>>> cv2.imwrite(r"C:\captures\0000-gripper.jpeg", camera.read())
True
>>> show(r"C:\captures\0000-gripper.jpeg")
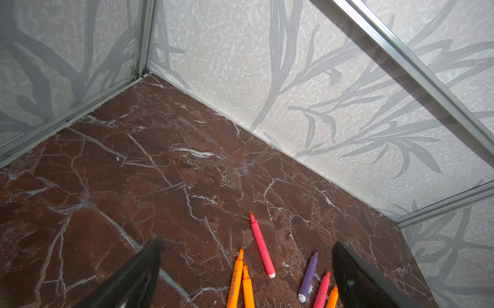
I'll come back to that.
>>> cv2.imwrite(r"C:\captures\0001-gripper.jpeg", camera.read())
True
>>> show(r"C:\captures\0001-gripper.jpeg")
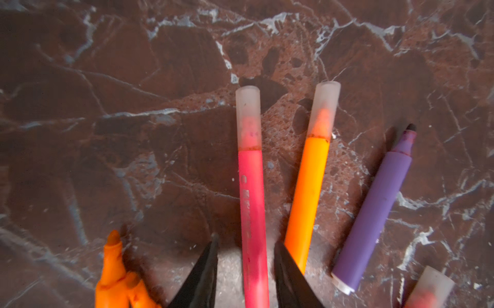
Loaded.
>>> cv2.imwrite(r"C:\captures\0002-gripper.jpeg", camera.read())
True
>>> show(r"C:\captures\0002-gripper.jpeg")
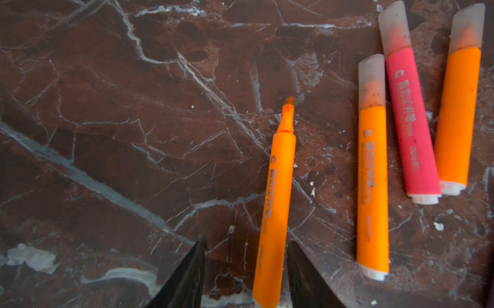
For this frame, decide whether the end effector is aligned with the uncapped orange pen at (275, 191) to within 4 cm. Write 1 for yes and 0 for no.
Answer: 1
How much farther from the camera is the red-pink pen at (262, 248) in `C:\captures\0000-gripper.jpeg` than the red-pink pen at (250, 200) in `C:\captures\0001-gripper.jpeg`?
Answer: 24.6 cm
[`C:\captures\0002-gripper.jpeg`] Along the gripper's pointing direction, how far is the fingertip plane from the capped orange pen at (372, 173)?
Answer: 2.8 cm
